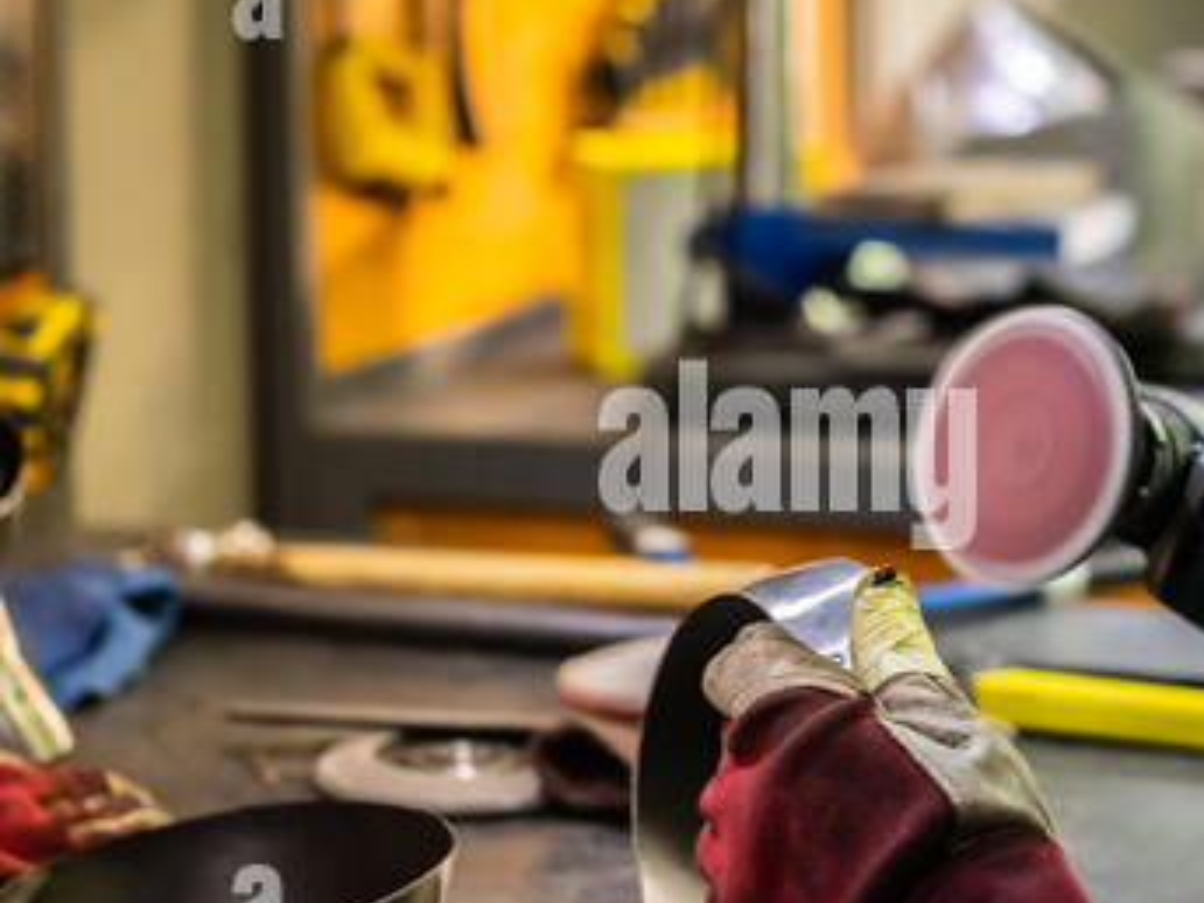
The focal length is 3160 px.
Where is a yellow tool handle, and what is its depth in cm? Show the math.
Location: (509, 572)
Endpoints: (229, 565), (768, 572)
Span in the image = √((768 − 229)² + (572 − 565)²) = 539 px
Actual span ≈ 36.7 cm
Depth = focal length × actual span ÷ span in the image = 3160 × 36.7 ÷ 539 = 215.2 cm
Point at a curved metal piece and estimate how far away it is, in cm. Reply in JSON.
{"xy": [701, 736], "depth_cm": 146.6}
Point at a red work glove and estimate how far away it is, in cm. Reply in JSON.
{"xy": [876, 820], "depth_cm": 127.8}
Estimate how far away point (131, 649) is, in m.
1.994
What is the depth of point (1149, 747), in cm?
185.7
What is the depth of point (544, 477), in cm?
291.8
